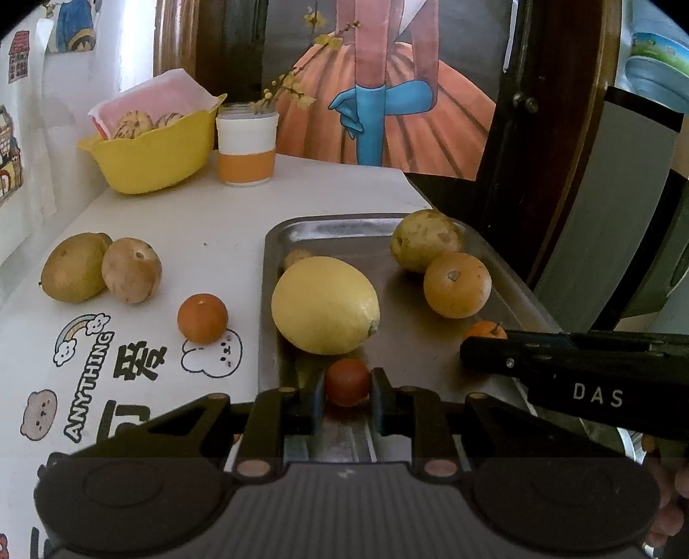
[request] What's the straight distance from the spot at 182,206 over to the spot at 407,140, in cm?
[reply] ~61 cm
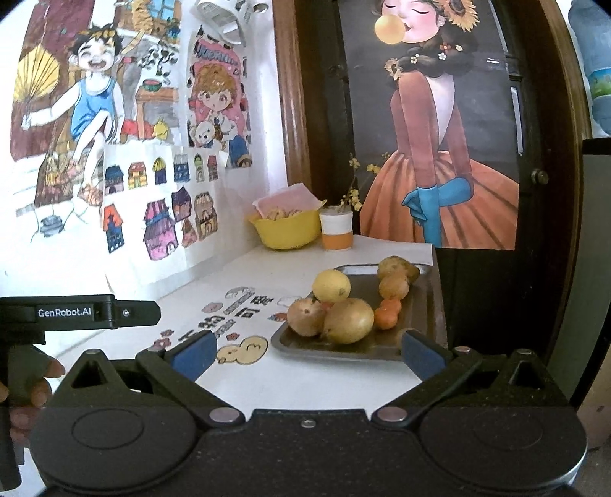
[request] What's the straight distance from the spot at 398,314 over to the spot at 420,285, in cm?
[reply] ~10 cm
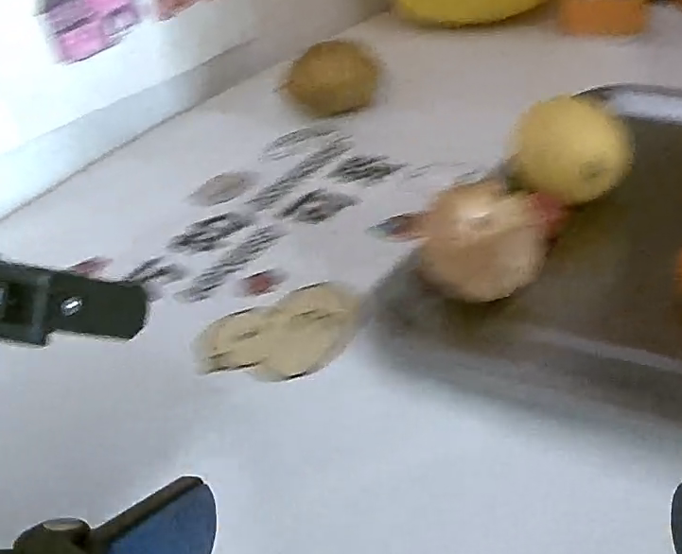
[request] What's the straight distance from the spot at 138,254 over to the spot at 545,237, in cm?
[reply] ~22 cm
